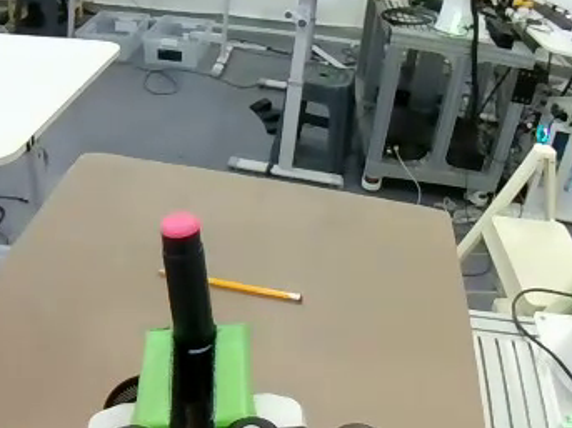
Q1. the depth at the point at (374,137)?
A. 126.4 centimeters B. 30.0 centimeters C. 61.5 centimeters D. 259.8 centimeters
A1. D

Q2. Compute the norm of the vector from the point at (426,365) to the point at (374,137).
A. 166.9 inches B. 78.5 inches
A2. B

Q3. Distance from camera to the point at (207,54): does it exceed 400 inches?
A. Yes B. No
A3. B

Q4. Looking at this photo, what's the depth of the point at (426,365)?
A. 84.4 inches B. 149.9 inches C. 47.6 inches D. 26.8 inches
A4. D

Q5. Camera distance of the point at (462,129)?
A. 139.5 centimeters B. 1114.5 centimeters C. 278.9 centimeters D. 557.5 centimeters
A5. C

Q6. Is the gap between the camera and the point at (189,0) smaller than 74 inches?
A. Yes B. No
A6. B

